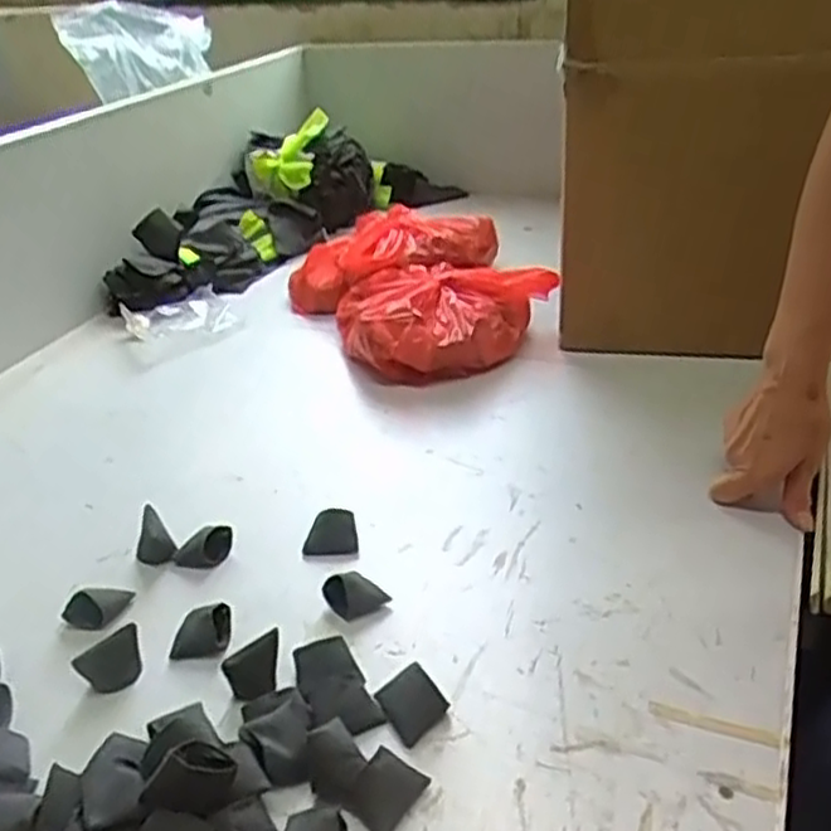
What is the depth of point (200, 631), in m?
0.59
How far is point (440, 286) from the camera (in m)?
0.98
